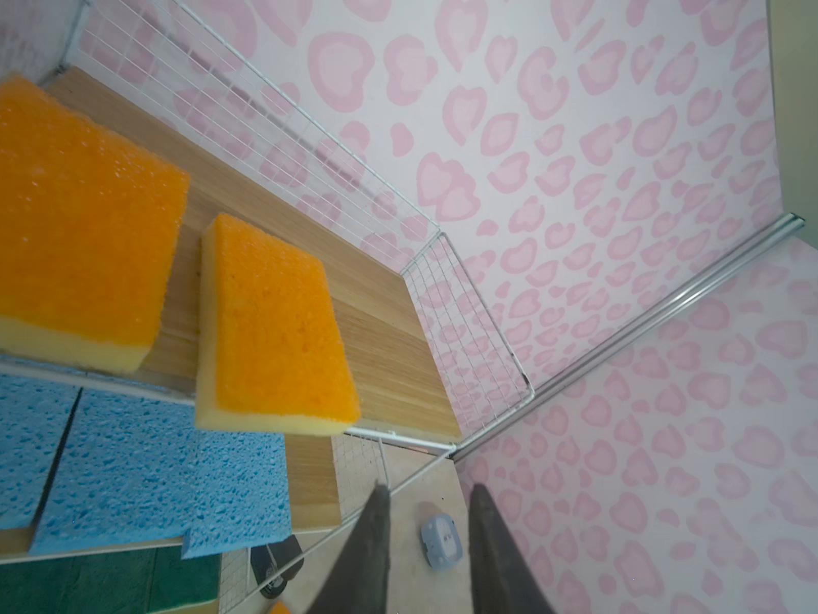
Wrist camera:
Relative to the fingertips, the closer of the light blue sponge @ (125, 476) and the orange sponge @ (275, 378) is the orange sponge.
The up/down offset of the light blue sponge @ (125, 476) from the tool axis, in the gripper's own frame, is 11.1 cm down.
